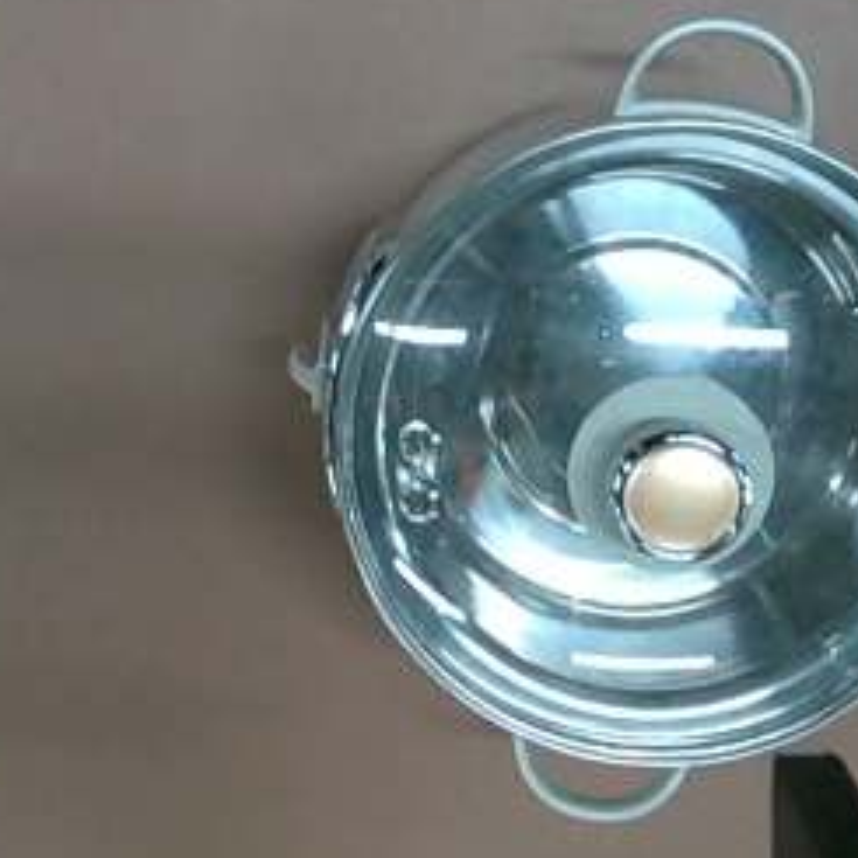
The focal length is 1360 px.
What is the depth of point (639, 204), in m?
0.557
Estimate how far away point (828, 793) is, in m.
0.136
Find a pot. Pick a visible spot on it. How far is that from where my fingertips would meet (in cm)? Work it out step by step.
Where the fingertips would meet: pixel (374, 782), depth ≈ 16.4 cm
Pot: pixel (653, 390), depth ≈ 45.7 cm
Forward = object depth - fingertip depth = 45.7 - 16.4 = 29.3 cm
Right of the fingertips ≈ 7.4 cm
Down from the fingertips ≈ -2.6 cm
Total distance = √(forward² + right² + down²) = √(29.3² + 7.4² + (-2.6)²) = 30.3 cm
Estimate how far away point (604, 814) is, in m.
0.649
